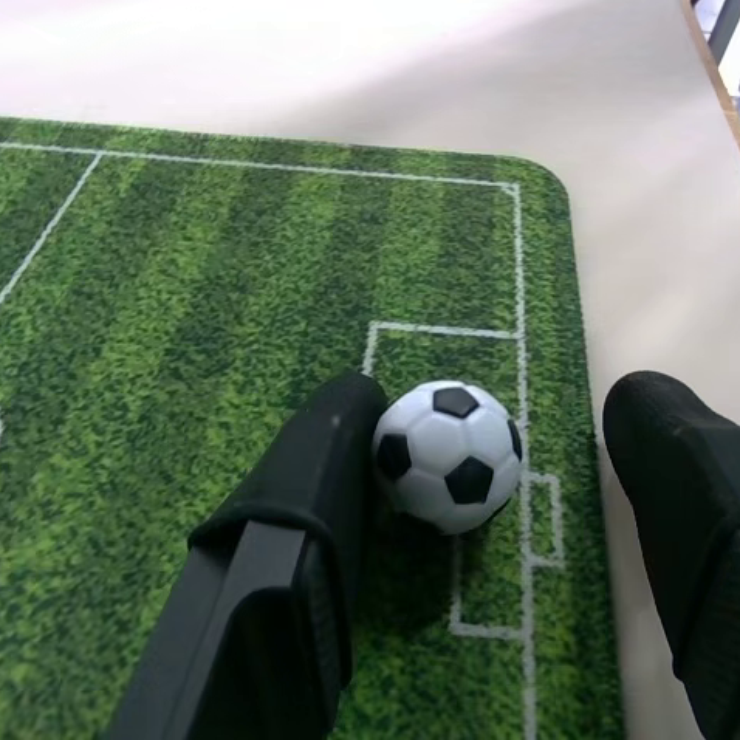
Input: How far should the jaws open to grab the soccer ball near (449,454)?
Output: approx. 22 mm
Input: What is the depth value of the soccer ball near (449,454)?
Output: approx. 86 mm
